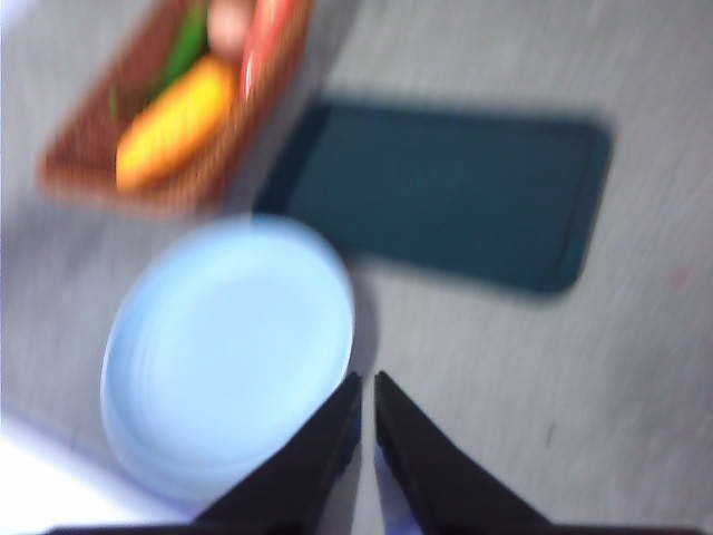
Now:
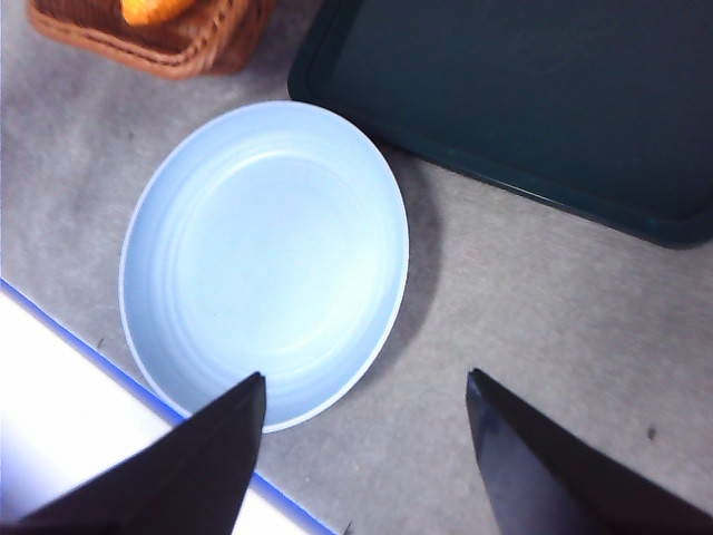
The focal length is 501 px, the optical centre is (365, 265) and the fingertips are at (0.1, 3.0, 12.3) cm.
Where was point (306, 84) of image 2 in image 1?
[267, 210]
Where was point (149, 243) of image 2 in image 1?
[129, 343]
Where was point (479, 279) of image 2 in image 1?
[408, 343]
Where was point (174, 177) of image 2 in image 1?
[152, 289]
